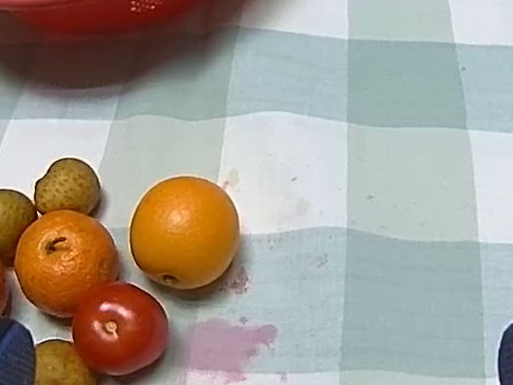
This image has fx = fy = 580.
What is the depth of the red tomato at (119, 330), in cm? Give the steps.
True size ≈ 3.0 cm
Opposite edges: (98, 287), (140, 371)
Apparent size = √((140 - 98)² + (371 - 287)²) = 94 px
Distance from the camera = focal length × true size / apparent size = 580 × 3.0 / 94 = 18.5 cm
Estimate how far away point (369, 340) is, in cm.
19.0
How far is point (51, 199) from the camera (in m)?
0.208
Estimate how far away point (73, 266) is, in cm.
18.6
